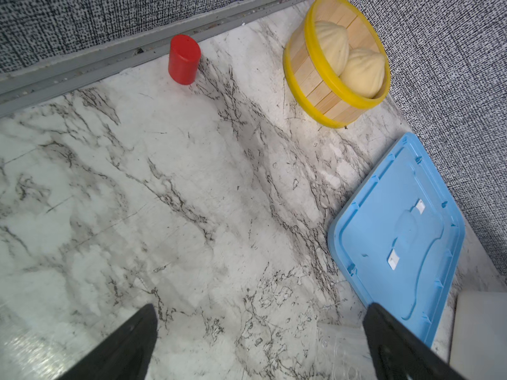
Q: If you trim the photo inward from its right edge, which gets cut off first, the red cup or the blue lid?
A: the blue lid
Q: Someone faces the lens and wants the blue lid. Starting from the red cup, which way should they reach, their left or right?
A: left
Q: Ranking the objects by how close they appear to the image's bottom edge, closest first, does the blue lid rank above the red cup?
A: yes
Q: If the true camera distance of the blue lid were mistakenly recorded as the distance of the red cup, would the recorded value for the red cup be too high or too low?
A: too high
